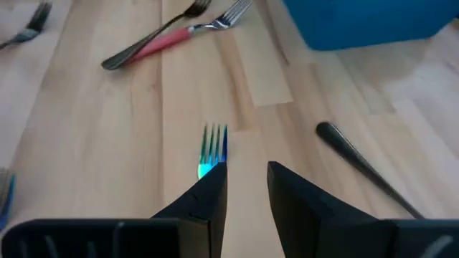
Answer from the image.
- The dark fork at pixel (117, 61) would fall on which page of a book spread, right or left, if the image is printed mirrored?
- right
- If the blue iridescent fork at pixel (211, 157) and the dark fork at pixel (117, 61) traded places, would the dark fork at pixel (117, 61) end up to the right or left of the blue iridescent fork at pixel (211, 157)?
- right
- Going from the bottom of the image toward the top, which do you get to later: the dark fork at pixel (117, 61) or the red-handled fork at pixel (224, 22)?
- the red-handled fork
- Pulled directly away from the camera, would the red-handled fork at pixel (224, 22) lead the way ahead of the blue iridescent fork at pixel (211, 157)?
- yes
